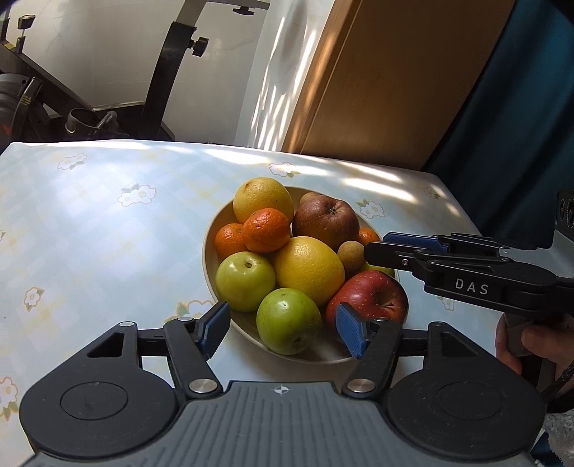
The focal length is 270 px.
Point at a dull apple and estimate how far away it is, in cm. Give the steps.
Location: (327, 219)
Opposite edges: (296, 210), (358, 233)
Apparent size = sqrt((358 - 296)^2 + (233 - 210)^2) = 66 px
Actual size: about 6.4 cm
Distance from the camera = focal length * actual size / apparent size = 270 * 6.4 / 66 = 26.2 cm
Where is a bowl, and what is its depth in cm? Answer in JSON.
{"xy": [212, 248], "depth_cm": 22.7}
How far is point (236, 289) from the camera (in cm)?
19.3
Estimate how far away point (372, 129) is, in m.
0.44
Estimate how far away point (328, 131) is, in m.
0.43
